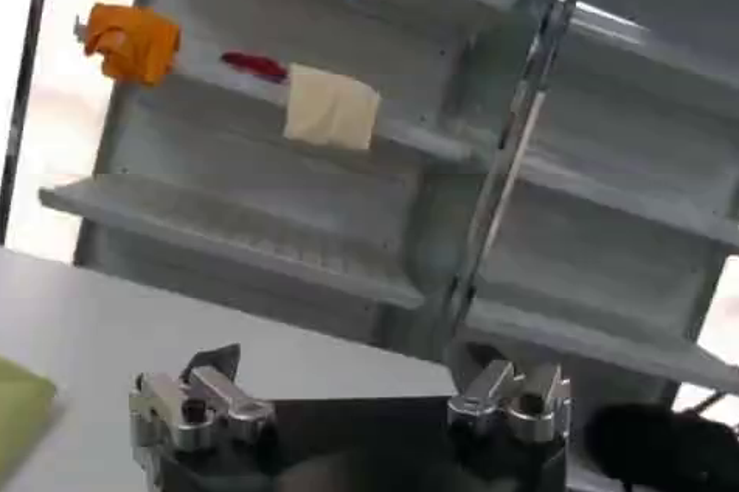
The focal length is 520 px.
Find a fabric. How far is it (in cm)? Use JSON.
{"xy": [129, 34], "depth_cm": 106.4}
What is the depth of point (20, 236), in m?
1.769
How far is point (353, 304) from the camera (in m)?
1.581
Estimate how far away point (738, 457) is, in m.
1.437
